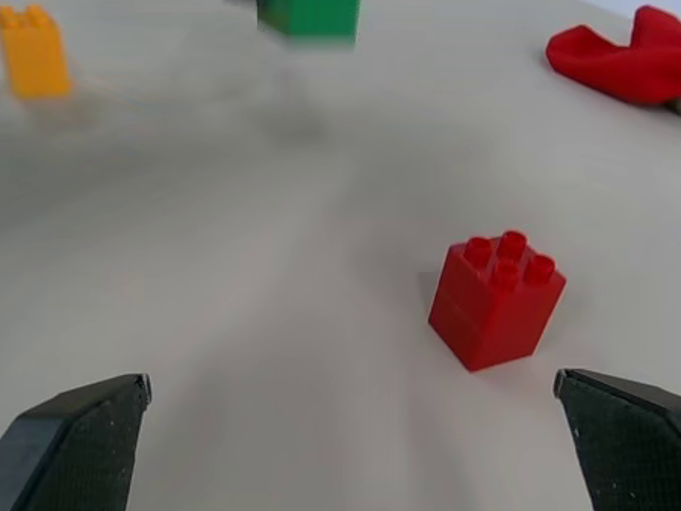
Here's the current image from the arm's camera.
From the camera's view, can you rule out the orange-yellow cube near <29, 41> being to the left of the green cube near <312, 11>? No
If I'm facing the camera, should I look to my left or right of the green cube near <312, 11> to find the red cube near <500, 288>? Left
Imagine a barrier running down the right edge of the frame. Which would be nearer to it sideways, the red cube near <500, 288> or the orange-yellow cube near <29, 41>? The red cube
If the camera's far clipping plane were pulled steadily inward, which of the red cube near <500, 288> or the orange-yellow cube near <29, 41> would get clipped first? The orange-yellow cube
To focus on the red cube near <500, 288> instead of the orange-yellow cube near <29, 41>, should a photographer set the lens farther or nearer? Nearer
